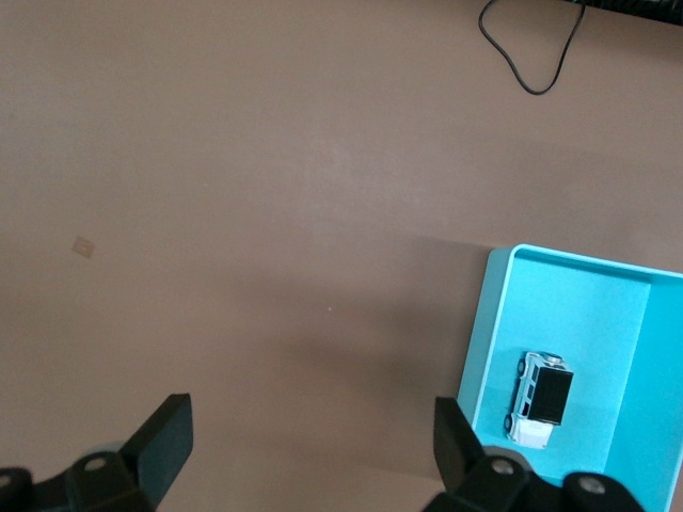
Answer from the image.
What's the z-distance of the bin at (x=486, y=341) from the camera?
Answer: approx. 48.9 cm
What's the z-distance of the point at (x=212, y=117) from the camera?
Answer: approx. 55.1 cm
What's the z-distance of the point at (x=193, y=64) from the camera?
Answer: approx. 54.7 cm
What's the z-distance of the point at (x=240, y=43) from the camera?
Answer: approx. 54.3 cm
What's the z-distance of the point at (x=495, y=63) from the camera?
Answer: approx. 53.6 cm
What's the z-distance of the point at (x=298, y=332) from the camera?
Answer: approx. 56.9 cm
